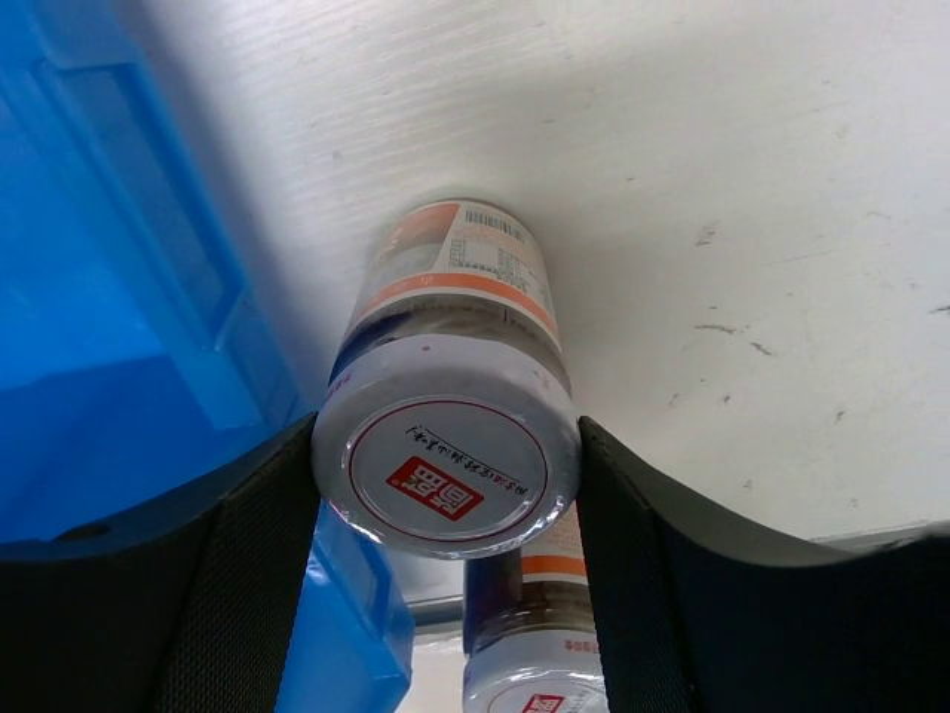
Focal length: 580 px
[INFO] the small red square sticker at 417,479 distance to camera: 12.9 centimetres
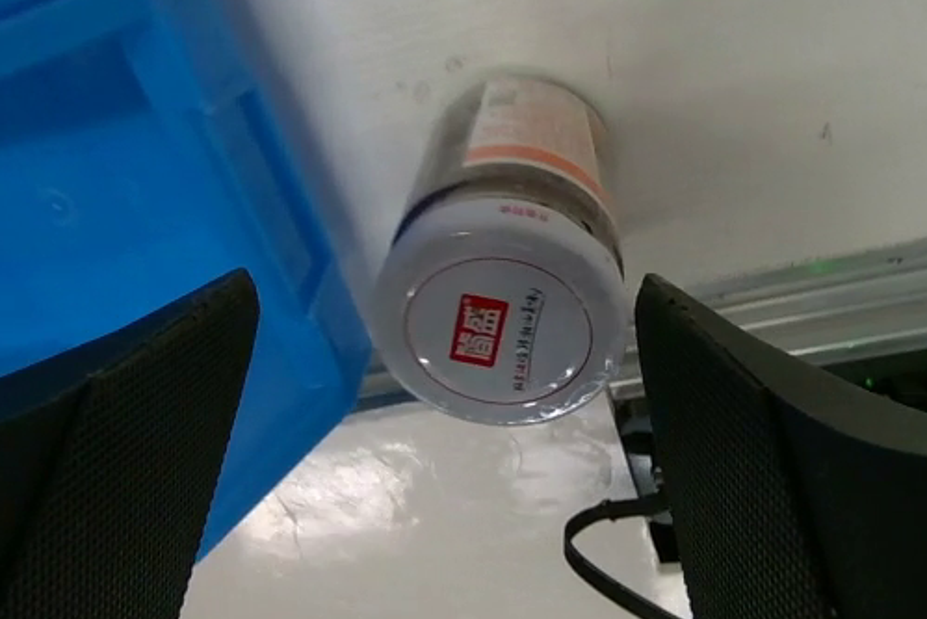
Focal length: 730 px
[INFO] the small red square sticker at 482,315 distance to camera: 16.9 centimetres
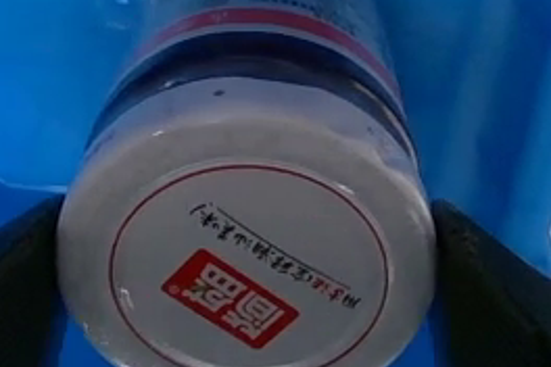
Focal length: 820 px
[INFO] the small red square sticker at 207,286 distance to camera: 12.9 centimetres
